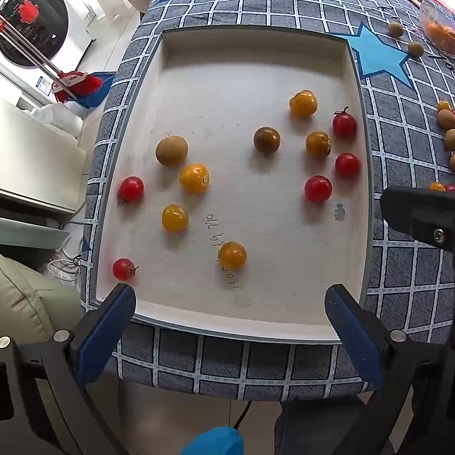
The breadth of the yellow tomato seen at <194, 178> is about 2.4 cm.
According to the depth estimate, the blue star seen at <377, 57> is 21.0 cm from the camera.
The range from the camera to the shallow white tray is 21.9 cm.
